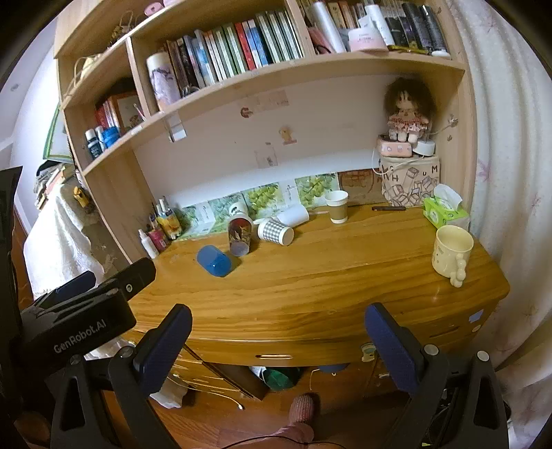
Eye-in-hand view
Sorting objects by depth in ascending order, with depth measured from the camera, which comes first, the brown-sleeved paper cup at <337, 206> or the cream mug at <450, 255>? the cream mug
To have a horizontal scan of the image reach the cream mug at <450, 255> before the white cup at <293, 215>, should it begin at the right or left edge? right
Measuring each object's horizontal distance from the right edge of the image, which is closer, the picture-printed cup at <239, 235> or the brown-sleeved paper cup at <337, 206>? the brown-sleeved paper cup
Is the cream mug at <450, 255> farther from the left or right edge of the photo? left
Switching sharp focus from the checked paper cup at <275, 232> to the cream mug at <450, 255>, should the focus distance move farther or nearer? nearer
